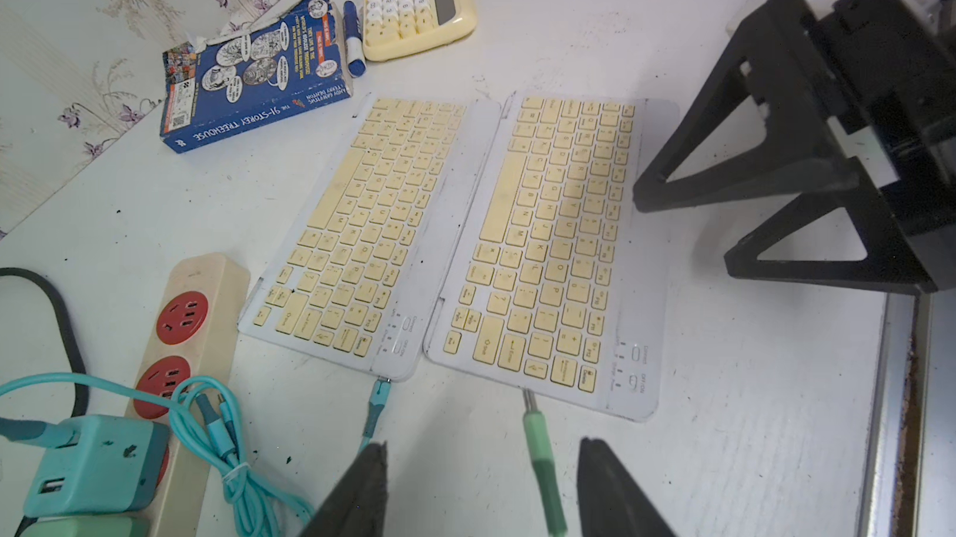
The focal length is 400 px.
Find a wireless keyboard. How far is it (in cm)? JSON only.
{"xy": [549, 321], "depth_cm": 26.3}
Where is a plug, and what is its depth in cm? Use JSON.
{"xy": [99, 475], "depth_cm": 19.3}
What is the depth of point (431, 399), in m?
0.254
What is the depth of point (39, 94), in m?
0.434
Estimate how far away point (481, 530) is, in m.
0.216
